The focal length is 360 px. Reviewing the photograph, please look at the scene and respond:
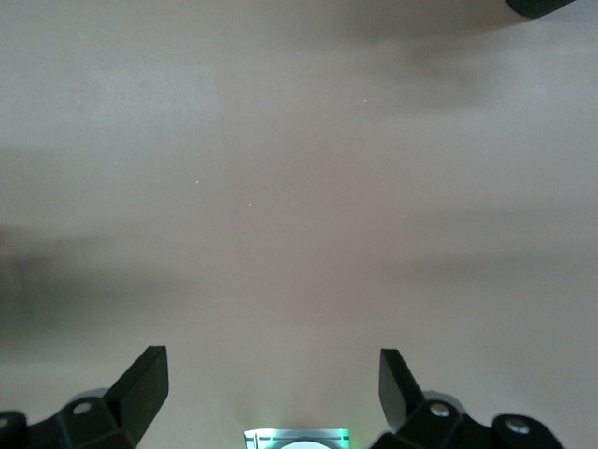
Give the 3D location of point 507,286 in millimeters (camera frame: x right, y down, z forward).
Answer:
(339, 100, 589)

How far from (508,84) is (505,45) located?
53mm

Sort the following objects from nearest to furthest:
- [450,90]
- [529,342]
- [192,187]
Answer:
[450,90] < [192,187] < [529,342]

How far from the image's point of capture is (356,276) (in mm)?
596

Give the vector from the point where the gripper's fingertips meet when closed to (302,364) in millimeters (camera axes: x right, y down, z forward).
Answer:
(12, 186, 477)

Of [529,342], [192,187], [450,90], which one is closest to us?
[450,90]

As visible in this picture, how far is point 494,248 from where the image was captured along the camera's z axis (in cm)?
57.4

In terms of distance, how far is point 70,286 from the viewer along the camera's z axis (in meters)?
0.623

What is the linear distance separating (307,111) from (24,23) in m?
0.429

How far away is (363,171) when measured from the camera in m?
0.553

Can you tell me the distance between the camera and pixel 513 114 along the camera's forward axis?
52.4 centimetres

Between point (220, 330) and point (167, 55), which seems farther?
point (220, 330)

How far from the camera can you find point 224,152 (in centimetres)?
55.5

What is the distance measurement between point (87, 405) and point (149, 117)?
1.699 feet

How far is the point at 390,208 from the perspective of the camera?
22.26 inches

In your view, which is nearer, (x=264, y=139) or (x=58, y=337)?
(x=264, y=139)

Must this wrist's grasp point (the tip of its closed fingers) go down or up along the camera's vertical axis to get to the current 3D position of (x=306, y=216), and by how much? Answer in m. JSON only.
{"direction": "up", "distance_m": 0.075}

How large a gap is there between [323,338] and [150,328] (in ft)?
1.002

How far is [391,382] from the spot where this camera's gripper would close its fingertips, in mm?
56

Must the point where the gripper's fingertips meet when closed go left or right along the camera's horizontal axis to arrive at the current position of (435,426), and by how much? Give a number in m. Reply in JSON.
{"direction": "right", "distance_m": 0.048}

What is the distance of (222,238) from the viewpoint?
589 mm

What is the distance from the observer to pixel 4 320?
0.645m

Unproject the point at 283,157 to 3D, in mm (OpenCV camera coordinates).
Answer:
(-27, -104, 553)

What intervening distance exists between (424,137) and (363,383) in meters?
0.432

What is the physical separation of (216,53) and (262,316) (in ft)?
1.380

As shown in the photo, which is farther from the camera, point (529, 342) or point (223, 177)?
point (529, 342)

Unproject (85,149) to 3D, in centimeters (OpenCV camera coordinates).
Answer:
(-33.9, -12.0, 56.3)
